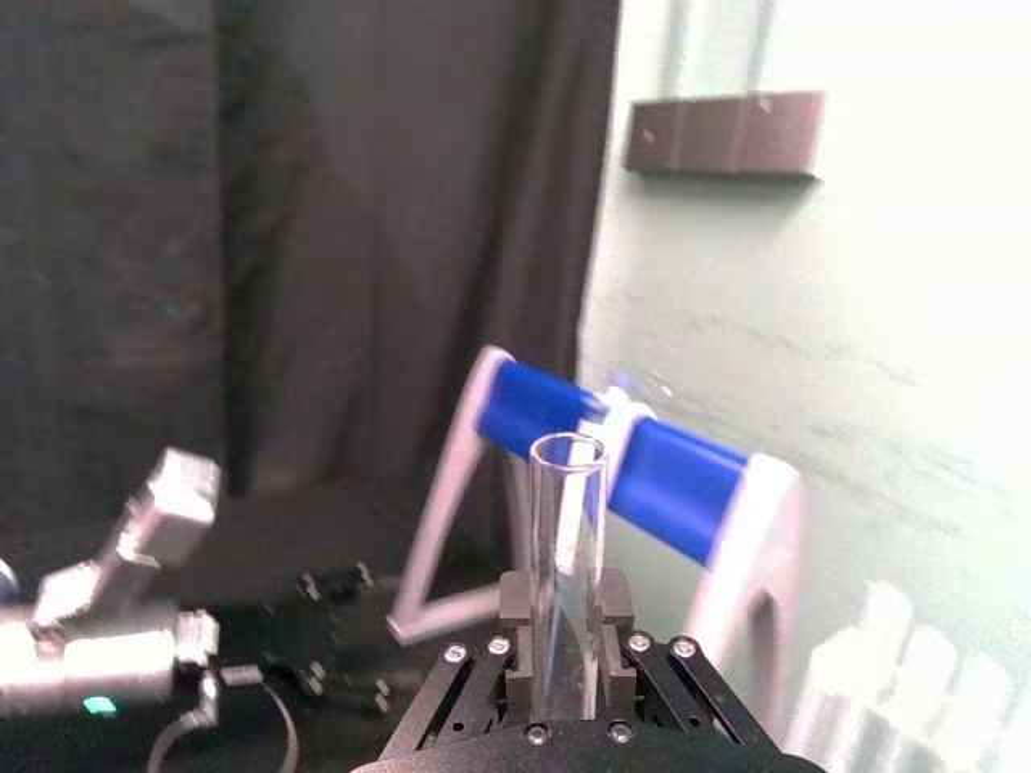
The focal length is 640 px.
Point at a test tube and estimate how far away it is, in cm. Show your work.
Pixel: (571, 572)
Edge pixels: (533, 576), (599, 575)
Size in pixels = √((599 - 533)² + (576 - 575)²) = 66 px
Real size ≈ 1.4 cm
Distance = focal length × real size / size in pixels = 640 × 1.4 / 66 = 13.6 cm
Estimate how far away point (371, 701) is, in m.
0.400
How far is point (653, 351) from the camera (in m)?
0.895
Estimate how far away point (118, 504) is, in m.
0.730
